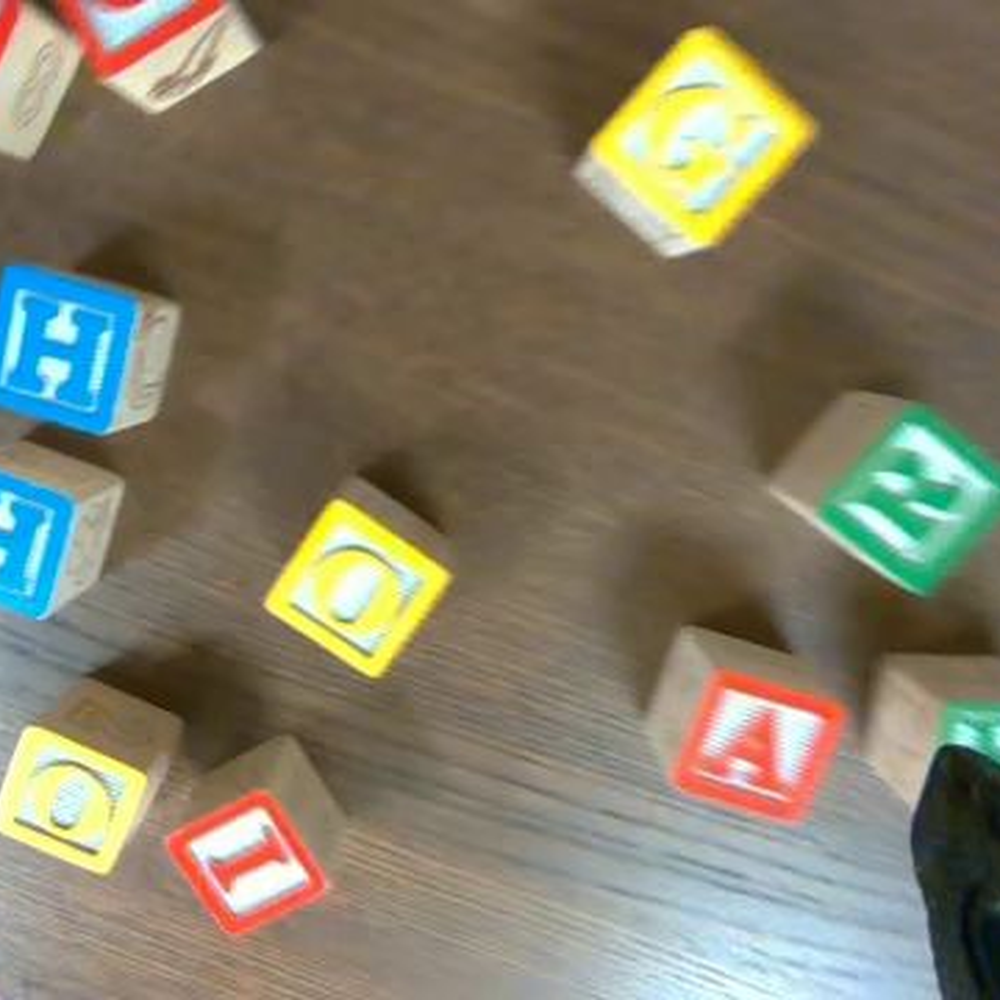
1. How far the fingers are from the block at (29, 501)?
14 cm
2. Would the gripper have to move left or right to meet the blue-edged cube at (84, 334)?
Left
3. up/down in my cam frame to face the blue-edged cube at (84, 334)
Up
